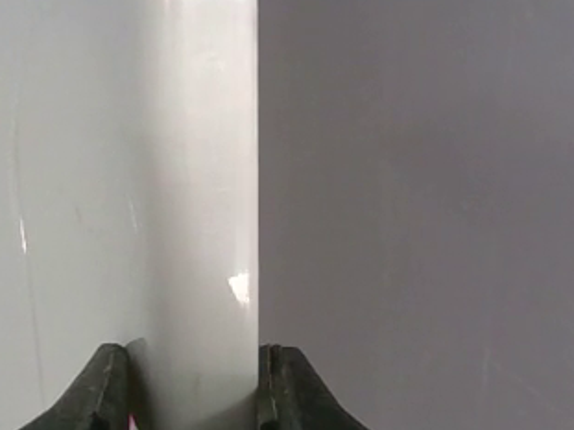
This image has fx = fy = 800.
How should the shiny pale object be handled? Gently, to avoid more scratches.
what depth is the spot at pixel [309, 17] at The spot at pixel [309, 17] sits about 0.295 meters away.
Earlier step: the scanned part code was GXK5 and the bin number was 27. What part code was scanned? The scanned part code was GXK5.
Please determine how far apart the point located at [19, 91] and the spot at pixel [495, 48] are. It's about 0.140 meters.
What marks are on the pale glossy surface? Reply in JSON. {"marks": "thin, faint scratches and a small bright white patch"}
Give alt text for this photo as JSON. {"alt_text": "Close-up from a gripper camera of a pale, glossy surface with a straight vertical edge beside a plain grey area, with dark gripper fingers at the bottom."}
